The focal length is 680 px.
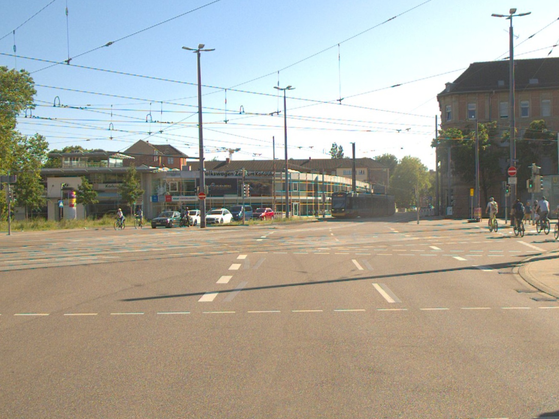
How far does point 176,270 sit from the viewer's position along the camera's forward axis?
686 inches

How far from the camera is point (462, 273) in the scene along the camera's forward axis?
16723mm

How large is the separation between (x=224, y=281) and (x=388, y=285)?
11.8 feet

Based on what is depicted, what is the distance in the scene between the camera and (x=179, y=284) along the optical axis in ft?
48.2

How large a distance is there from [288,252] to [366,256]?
2819 mm

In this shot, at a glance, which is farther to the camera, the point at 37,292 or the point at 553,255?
the point at 553,255

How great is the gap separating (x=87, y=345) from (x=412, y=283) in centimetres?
839

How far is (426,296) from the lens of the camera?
41.1 feet

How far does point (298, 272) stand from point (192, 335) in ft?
27.4

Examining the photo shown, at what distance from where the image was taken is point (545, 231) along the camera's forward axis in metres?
35.5

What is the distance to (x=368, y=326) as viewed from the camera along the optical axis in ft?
31.0

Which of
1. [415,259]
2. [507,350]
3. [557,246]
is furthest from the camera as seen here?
[557,246]

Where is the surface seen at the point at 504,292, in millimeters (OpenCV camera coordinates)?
(4406, 1549, 13283)

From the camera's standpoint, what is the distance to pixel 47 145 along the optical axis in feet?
257

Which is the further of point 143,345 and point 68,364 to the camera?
point 143,345

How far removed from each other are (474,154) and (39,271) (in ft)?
222

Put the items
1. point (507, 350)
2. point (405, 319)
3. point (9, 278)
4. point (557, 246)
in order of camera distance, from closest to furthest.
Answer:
point (507, 350) → point (405, 319) → point (9, 278) → point (557, 246)

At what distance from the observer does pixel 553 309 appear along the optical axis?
35.7 feet

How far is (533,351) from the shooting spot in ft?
24.8

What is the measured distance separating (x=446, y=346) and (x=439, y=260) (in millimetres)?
12880

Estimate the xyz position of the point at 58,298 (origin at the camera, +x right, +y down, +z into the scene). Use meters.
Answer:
(-3.93, 1.51, 12.33)

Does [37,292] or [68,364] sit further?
[37,292]

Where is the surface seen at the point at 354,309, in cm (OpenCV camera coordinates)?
(120, 152, 1088)
